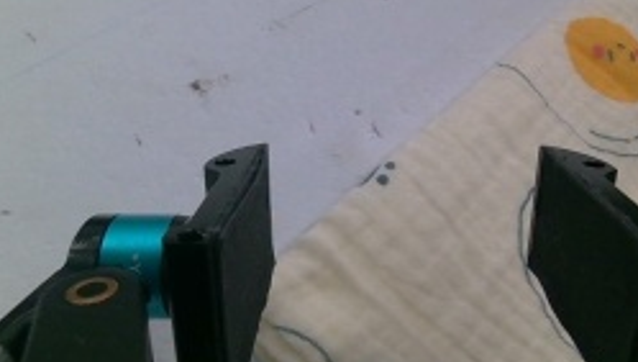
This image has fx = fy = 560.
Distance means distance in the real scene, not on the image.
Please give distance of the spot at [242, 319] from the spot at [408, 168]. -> 9.8 cm
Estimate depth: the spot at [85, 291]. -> 6.9 cm
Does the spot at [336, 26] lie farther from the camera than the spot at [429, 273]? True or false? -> True
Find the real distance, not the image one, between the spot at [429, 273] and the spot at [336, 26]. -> 10.1 cm
